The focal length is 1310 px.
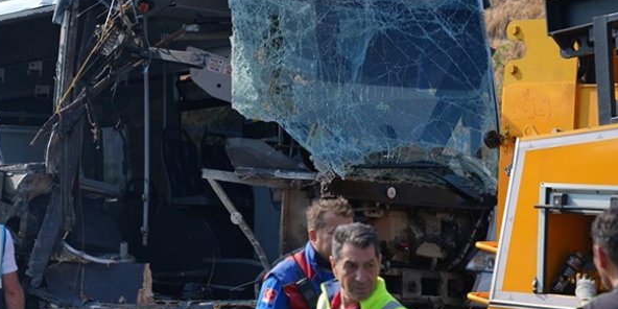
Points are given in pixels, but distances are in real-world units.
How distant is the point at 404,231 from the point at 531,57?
1.64 meters

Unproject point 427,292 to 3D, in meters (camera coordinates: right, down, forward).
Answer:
(0.77, 0.90, 8.49)

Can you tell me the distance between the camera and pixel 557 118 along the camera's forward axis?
22.5 ft

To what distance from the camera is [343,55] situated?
26.8 feet

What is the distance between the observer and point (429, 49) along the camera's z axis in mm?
8510

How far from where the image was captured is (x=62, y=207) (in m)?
8.19

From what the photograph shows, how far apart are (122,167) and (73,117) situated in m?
2.11

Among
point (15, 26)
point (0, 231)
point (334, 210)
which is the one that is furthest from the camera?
point (15, 26)

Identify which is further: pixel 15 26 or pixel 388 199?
pixel 15 26

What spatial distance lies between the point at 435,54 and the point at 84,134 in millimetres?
2441

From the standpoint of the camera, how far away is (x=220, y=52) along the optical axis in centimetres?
938

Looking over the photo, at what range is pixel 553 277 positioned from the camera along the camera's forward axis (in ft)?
19.3

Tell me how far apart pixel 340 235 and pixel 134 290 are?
12.5 ft

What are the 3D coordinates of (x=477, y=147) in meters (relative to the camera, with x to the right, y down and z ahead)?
(1.07, -0.04, 8.32)

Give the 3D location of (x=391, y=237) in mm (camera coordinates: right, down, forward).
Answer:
(520, 520, 8218)

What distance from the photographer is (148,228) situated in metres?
9.76

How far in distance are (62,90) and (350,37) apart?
1.82 m

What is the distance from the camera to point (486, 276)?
797 cm

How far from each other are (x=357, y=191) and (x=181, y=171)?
2570 millimetres

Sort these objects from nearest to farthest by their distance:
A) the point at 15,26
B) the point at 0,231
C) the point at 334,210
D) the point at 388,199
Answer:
the point at 334,210, the point at 0,231, the point at 388,199, the point at 15,26

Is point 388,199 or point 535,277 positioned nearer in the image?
point 535,277

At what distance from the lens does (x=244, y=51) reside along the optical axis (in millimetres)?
7754

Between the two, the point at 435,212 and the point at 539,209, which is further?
the point at 435,212
